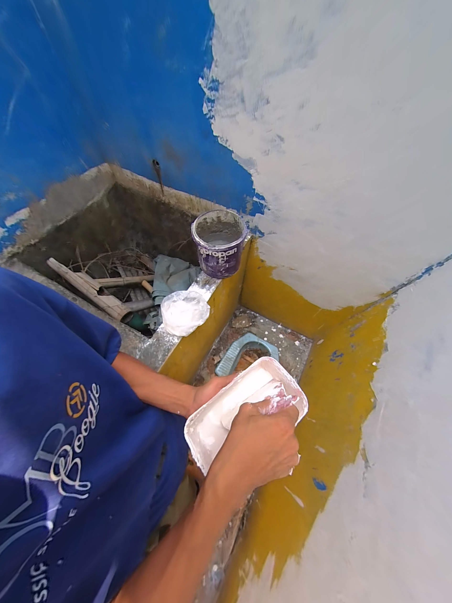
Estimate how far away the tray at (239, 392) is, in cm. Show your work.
Edge pixels: (191, 454), (294, 379)
Real size ≈ 21.8 cm
Size in the image = sqrt((294 - 191)^2 + (454 - 379)^2) = 127 px
Focal length ≈ 190 px
Depth = focal length * real size / size in the image = 190 * 21.8 / 127 = 32.6 cm
